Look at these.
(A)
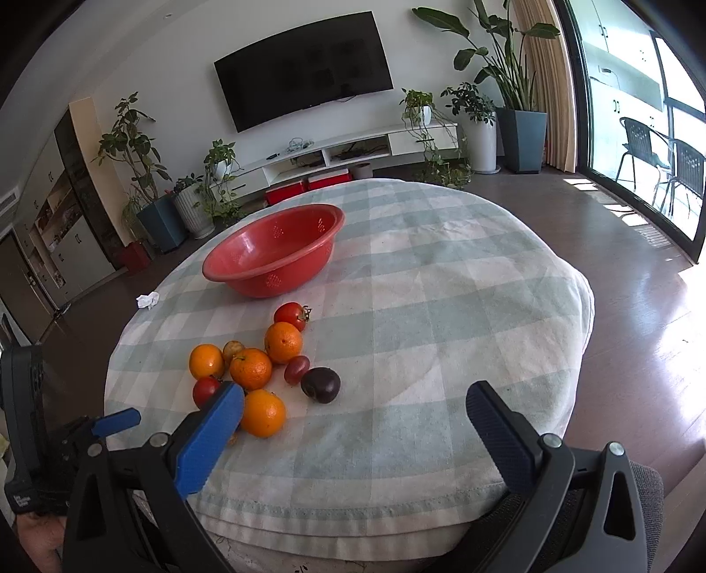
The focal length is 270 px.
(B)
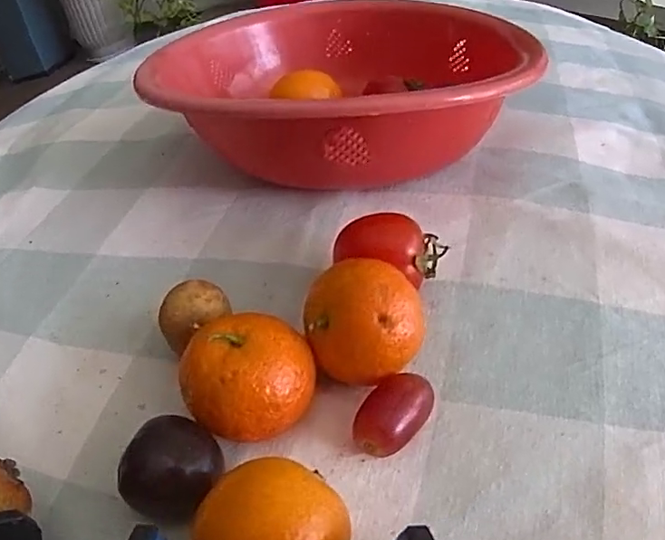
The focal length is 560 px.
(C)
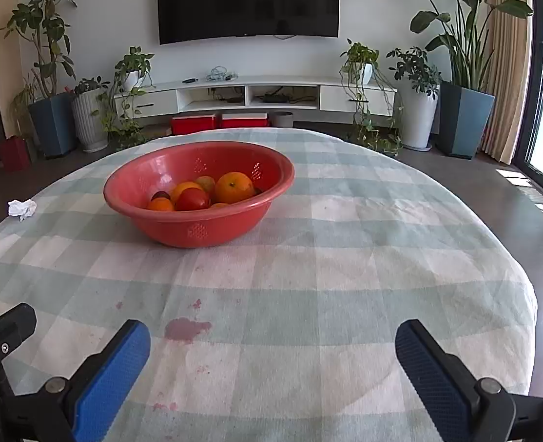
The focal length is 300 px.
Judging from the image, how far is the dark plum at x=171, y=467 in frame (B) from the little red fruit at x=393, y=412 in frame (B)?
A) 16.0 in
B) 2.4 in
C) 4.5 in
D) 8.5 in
B)
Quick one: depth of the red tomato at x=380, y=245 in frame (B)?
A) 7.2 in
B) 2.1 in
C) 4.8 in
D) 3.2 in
A)
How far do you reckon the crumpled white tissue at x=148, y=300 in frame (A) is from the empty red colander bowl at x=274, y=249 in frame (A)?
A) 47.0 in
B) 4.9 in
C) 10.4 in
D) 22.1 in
C)
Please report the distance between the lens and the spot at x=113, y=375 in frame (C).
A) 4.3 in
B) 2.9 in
B)
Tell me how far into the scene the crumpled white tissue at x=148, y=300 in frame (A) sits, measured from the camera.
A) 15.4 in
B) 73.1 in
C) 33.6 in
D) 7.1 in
A)
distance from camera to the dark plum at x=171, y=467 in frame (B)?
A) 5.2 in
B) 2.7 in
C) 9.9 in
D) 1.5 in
A)
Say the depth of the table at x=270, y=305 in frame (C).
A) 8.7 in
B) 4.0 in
A)
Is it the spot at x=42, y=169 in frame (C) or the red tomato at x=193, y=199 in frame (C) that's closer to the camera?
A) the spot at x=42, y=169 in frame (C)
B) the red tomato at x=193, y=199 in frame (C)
B)
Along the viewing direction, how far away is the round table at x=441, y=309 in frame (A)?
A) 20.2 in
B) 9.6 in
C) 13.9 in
B)
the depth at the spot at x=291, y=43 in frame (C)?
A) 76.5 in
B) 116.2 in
A)
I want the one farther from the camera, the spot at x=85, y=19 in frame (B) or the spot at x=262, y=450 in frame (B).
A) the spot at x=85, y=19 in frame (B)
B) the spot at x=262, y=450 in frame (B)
A)
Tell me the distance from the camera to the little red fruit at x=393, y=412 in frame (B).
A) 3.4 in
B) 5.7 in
B)
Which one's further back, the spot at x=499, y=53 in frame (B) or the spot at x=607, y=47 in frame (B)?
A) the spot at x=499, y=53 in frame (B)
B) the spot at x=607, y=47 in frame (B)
B)
